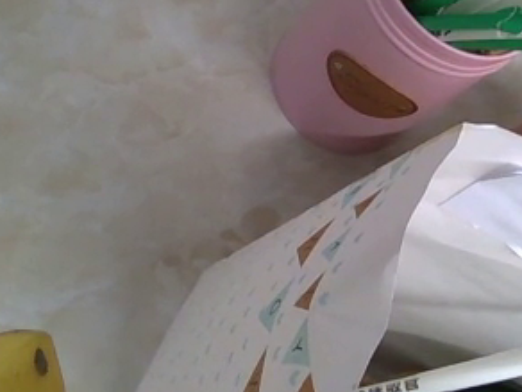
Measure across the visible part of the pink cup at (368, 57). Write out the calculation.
Physical size ≈ 9.2 cm
Edges: (313, 4), (427, 114)
Size in the image = √((427 - 313)² + (114 - 4)²) = 158 px
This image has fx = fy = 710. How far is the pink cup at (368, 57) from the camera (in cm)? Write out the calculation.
Distance from the camera = focal length × physical size / size in the image = 710 × 9.2 / 158 = 41.3 cm
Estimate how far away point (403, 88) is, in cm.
37.8
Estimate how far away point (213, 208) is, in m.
0.422
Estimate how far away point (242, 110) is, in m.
0.453
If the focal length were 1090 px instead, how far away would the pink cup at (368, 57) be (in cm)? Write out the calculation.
Distance from the camera = focal length × physical size / size in the image = 1090 × 9.2 / 158 = 63.5 cm
